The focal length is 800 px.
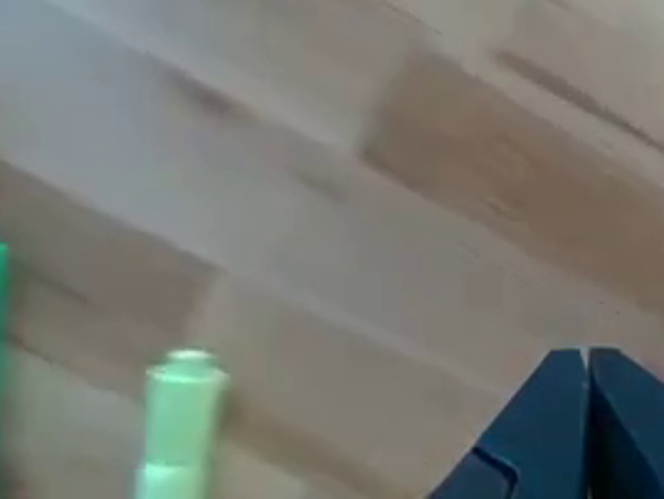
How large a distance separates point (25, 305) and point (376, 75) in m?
0.114

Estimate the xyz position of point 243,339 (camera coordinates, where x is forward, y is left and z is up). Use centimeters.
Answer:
(23.6, 2.3, -2.5)

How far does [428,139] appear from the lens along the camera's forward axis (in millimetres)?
230

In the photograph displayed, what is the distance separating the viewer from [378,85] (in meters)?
0.231

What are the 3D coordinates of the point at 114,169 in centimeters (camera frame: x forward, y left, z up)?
(23.7, 5.7, 2.2)

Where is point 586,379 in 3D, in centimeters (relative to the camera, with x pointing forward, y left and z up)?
(9.0, -2.9, -1.5)

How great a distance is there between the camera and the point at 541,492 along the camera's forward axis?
0.211 ft

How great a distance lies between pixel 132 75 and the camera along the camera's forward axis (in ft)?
0.776

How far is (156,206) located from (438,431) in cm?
10.0

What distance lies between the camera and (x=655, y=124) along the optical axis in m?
0.223

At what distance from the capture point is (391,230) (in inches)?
9.10

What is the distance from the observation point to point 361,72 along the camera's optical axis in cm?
23.1

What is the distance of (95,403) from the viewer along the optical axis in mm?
240

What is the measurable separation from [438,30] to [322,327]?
9.0 cm

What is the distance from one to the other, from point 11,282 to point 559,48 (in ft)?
0.539

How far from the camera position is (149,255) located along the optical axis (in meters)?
0.237

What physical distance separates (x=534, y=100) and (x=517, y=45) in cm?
1.6

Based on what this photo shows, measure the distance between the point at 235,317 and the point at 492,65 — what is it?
0.102m
